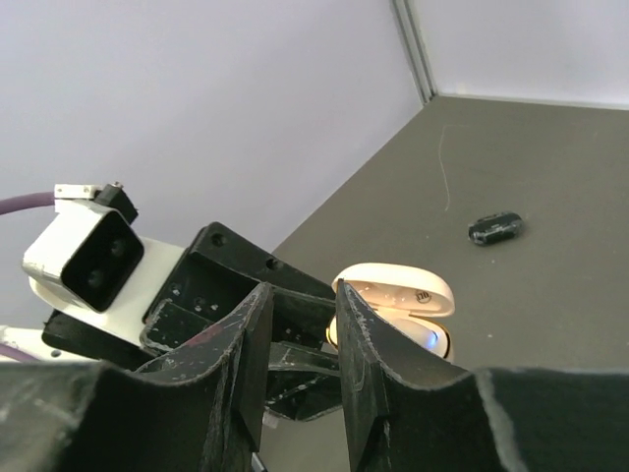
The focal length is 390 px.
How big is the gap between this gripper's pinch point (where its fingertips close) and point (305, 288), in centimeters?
5.0

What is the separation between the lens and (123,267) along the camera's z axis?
0.648 feet

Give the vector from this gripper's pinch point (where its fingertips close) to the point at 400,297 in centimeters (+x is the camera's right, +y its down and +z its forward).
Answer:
(4.0, 0.4, 1.3)

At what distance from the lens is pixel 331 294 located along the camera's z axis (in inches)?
7.65

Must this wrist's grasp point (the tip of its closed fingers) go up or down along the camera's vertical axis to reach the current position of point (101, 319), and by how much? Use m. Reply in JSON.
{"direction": "down", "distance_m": 0.020}

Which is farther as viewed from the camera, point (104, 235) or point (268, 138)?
point (268, 138)

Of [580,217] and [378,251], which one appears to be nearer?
[580,217]

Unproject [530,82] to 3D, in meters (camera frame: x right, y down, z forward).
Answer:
(0.385, -0.280, 0.680)

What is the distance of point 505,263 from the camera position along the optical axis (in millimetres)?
486

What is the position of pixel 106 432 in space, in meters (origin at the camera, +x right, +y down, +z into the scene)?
(-0.019, 0.017, 0.034)

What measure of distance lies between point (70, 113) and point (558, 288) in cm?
65.8

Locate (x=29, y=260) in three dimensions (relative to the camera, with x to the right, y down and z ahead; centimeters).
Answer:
(-12.2, 0.9, 16.3)

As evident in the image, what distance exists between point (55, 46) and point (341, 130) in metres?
0.49

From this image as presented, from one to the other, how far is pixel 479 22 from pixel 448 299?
70.2 centimetres

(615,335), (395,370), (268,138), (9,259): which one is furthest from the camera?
(268,138)

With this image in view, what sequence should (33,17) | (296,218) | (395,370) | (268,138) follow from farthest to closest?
(296,218) → (268,138) → (33,17) → (395,370)

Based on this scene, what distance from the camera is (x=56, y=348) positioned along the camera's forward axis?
10.30 inches

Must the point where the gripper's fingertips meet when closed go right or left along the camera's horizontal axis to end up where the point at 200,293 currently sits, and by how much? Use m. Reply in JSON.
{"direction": "left", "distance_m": 0.057}

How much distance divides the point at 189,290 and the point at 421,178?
1.803 feet

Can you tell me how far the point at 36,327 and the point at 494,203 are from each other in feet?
2.35

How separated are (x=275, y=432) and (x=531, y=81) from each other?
706mm

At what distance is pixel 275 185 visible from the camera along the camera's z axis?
741 millimetres

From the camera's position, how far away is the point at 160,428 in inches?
1.82

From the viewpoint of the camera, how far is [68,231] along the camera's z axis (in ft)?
0.55

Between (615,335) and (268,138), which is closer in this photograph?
(615,335)

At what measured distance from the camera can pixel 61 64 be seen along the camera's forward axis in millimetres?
498

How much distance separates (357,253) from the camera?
2.036 feet
